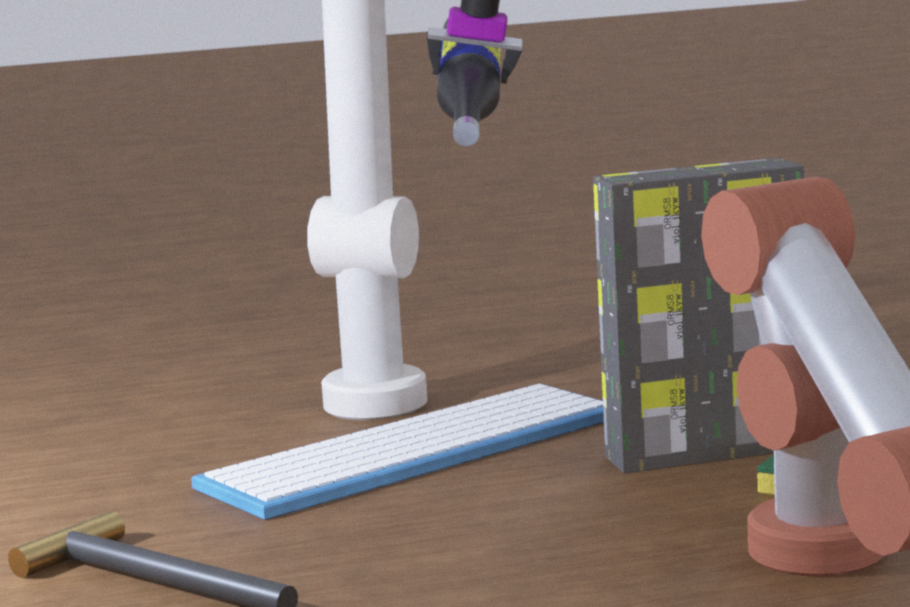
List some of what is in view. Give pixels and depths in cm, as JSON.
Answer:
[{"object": "bottle", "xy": [468, 86], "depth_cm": 238.4}, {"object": "hammer", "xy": [144, 563], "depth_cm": 168.6}]

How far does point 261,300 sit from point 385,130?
0.67 meters

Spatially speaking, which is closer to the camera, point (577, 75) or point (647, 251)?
point (647, 251)

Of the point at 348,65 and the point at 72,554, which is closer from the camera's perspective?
the point at 72,554

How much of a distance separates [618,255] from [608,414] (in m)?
0.17

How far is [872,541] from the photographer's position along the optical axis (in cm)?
143.2

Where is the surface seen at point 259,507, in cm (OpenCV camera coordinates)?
(-17.8, 18.5, 183.7)

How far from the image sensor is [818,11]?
6223 mm

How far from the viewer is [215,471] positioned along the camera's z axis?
6.338 ft

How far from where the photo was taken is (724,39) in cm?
560.1

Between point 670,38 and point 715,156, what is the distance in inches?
82.23

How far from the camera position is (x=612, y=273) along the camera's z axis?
1.87 meters

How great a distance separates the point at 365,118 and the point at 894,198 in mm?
1336

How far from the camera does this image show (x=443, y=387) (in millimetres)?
2241

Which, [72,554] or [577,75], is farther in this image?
[577,75]

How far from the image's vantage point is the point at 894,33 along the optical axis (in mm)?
5491

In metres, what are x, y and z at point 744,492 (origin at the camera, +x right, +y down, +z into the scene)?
(0.263, 0.172, 1.833)

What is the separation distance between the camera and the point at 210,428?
2.14m
